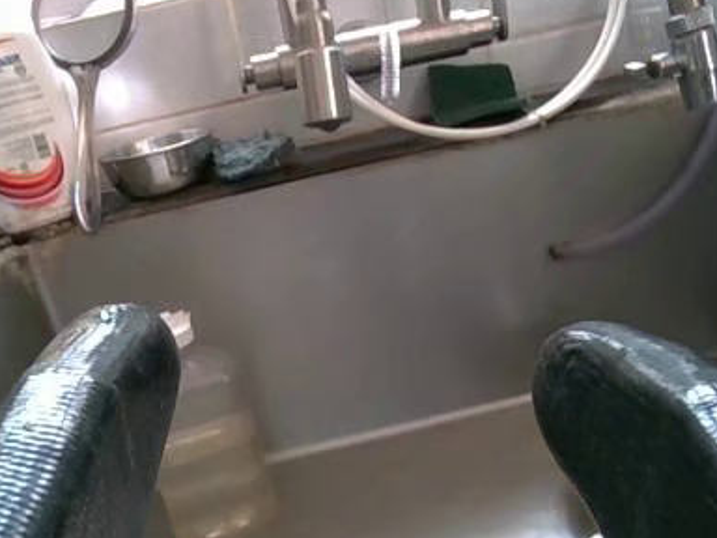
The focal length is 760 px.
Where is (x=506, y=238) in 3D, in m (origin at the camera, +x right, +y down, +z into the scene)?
(0.110, -0.023, 0.568)

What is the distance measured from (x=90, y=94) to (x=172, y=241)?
11.9 centimetres

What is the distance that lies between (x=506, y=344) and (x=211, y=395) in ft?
0.776

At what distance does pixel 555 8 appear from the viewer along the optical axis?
57.6cm

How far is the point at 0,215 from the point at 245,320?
0.609 feet

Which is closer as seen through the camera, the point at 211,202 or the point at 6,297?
the point at 6,297

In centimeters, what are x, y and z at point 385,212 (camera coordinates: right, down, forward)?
(1.9, -4.1, 54.6)

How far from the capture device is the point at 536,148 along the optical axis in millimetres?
550

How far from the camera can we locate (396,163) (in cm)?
53.4

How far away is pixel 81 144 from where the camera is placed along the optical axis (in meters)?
0.516

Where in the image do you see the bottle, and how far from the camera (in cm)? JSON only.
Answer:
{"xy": [208, 458], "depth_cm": 50.6}

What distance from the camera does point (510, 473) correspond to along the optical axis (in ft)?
1.763

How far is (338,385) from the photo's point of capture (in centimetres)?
58.2

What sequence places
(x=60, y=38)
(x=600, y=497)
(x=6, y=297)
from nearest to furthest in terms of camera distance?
(x=600, y=497) < (x=6, y=297) < (x=60, y=38)

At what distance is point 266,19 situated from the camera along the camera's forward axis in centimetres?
54.8

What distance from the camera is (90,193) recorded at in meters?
0.518

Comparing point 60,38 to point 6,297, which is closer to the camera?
point 6,297

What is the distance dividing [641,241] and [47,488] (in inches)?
22.90
